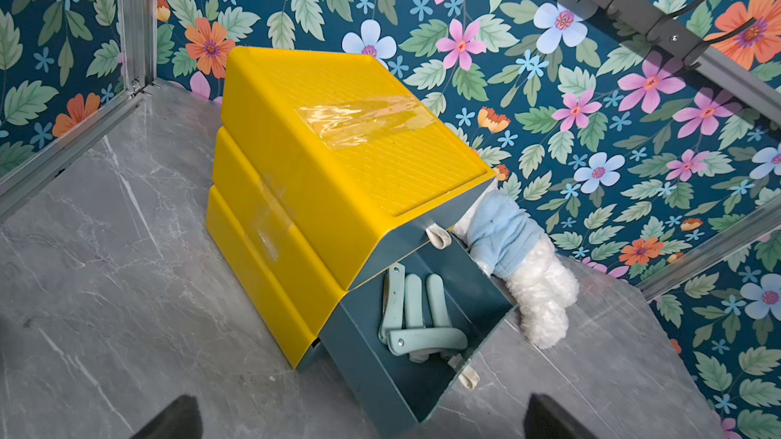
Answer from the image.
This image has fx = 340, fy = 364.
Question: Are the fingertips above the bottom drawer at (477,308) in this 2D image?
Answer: Nope.

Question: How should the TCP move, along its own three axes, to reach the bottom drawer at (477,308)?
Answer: 128mm to the right / 178mm down / 249mm forward.

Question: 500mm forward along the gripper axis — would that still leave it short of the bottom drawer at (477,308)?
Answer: Nope.

